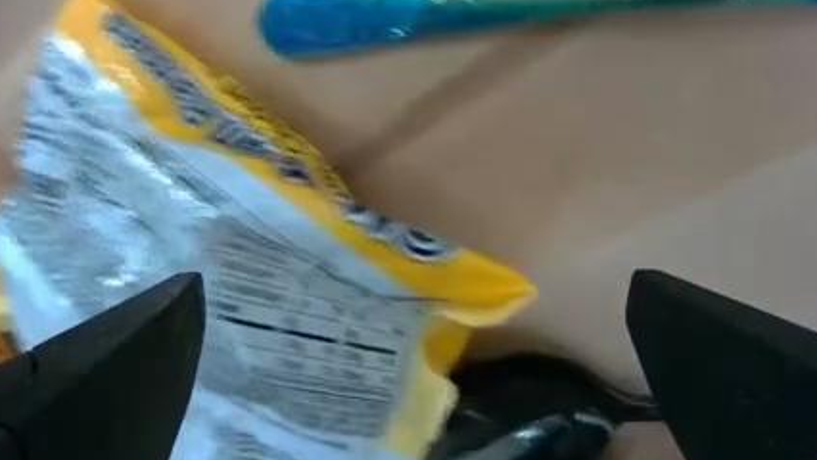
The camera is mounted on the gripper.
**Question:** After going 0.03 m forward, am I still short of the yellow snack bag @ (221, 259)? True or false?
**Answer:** false

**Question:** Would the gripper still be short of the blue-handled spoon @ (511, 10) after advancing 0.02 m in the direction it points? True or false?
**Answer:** true

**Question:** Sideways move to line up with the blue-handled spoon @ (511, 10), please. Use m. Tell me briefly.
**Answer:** Estimate: 0.022 m right.

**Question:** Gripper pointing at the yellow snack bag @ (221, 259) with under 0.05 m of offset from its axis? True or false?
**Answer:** true

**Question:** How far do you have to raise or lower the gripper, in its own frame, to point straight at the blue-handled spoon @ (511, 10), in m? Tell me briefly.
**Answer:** 0.046 m up.

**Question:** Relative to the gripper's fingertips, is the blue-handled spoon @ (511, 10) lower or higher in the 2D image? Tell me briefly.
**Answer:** In the 2D image, the blue-handled spoon @ (511, 10) appears higher than the gripper's fingertips.

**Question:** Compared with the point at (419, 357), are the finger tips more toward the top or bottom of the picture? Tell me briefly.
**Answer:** The finger tips are nearer the top of the picture than the point at (419, 357).

